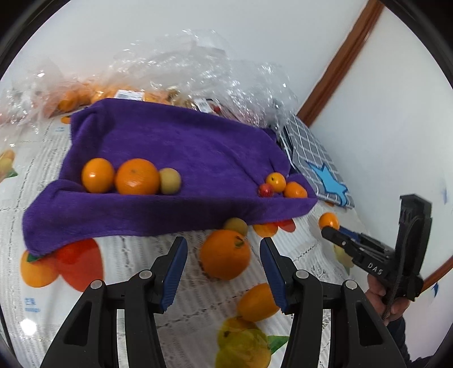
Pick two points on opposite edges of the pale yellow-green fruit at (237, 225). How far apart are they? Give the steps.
Real size ≈ 2.4 cm
Edges: (225, 221), (247, 229)
Apparent size = √((247 − 225)² + (229 − 221)²) = 23 px
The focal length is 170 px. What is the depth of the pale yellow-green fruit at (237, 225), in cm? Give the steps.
Depth = focal length × real size ÷ apparent size = 170 × 2.4 ÷ 23 = 17.7 cm
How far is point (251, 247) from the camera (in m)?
0.183
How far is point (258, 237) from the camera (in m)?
0.197
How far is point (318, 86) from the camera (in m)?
0.528
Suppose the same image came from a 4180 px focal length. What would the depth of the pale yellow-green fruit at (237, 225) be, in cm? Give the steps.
Depth = focal length × real size ÷ apparent size = 4180 × 2.4 ÷ 23 = 436.2 cm
